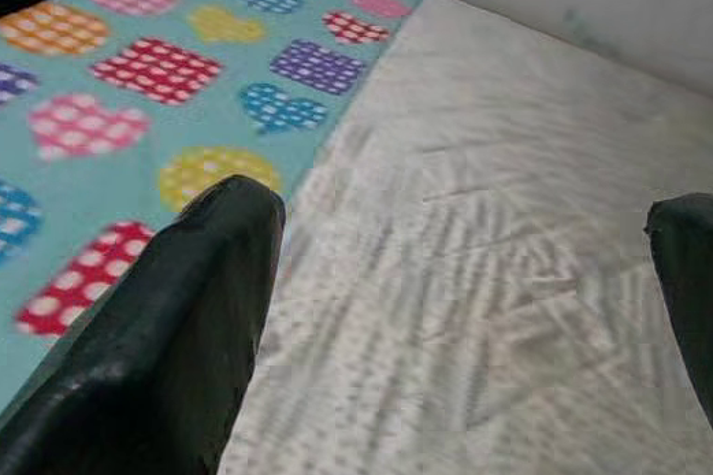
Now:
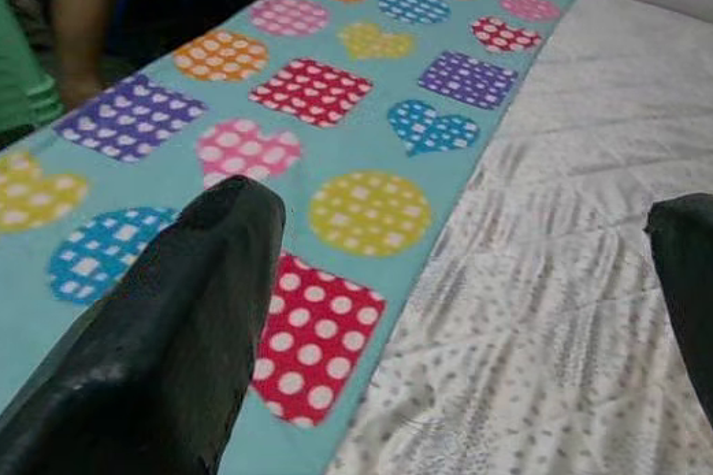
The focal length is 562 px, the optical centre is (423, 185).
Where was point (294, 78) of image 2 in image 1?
[140, 57]
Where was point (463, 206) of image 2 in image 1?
[310, 179]
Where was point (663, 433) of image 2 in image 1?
[479, 359]
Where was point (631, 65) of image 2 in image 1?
[468, 61]
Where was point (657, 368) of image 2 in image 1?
[476, 310]
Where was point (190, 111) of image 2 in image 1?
[19, 83]
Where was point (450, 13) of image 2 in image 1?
[303, 4]
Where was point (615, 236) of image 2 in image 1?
[446, 204]
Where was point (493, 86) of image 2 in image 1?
[342, 74]
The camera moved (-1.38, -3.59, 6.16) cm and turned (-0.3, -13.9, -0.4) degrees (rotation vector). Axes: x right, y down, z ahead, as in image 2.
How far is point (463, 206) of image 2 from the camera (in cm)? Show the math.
In image 1: (310, 179)
Lens distortion: small
Corrected for the turn = (310, 179) rotated by (0.3, 13.9, 0.4) degrees = (448, 176)
Shift in y = 176 - 206 = -30 px
Pixels from centre = 176 - 185 = -9 px
Depth = (focal length × move down - pixels from centre × move ahead) / shift = (562 × (-3.59) - (-9) × 6.16) / (-30) = (-2017.58 - (-55.44)) / (-30) = -1962.14 / (-30) = 65.4 cm
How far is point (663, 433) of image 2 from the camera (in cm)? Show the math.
In image 1: (479, 359)
Lens distortion: small
Corrected for the turn = (479, 359) rotated by (0.3, 13.9, 0.4) degrees = (621, 366)
Shift in y = 366 - 433 = -67 px
Pixels from centre = 366 - 185 = 181 px
Depth = (focal length × move down - pixels from centre × move ahead) / shift = (562 × (-3.59) - 181 × 6.16) / (-67) = (-2017.58 - 1114.96) / (-67) = -3132.54 / (-67) = 46.8 cm
